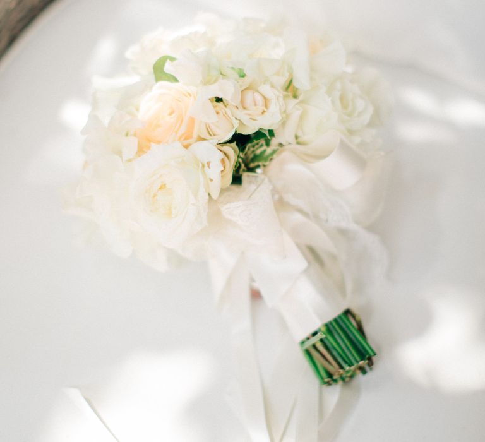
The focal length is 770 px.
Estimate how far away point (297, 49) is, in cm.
59.3
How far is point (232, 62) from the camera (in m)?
0.585
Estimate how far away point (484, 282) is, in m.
0.695
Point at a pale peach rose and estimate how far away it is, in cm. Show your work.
Location: (167, 115)
Endpoints: (144, 153), (182, 84)
Size in pixels = √((182 - 144)² + (153 - 84)²) = 79 px
True size ≈ 5.8 cm
Distance = focal length · true size / size in pixels = 770 · 5.8 / 79 = 56.5 cm
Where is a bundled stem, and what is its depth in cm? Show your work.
Location: (338, 349)
Endpoints: (317, 376), (360, 322)
Size in pixels = √((360 - 317)² + (376 - 322)²) = 69 px
True size ≈ 5.9 cm
Distance = focal length · true size / size in pixels = 770 · 5.9 / 69 = 65.8 cm
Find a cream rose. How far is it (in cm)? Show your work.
Location: (168, 194)
Endpoints: (167, 144), (172, 247)
Size in pixels = √((172 - 167)² + (247 - 144)²) = 103 px
True size ≈ 7.5 cm
Distance = focal length · true size / size in pixels = 770 · 7.5 / 103 = 56.1 cm
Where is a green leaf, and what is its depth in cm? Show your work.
Location: (259, 154)
Endpoints: (244, 163), (277, 146)
Size in pixels = √((277 - 244)² + (163 - 146)²) = 37 px
True size ≈ 3.1 cm
Distance = focal length · true size / size in pixels = 770 · 3.1 / 37 = 64.5 cm
